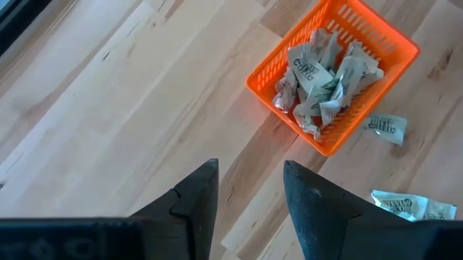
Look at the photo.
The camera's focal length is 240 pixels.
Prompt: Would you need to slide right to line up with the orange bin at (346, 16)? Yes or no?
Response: yes

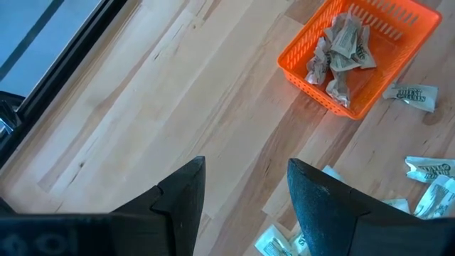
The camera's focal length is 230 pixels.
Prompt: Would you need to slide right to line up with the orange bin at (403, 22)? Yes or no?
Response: yes

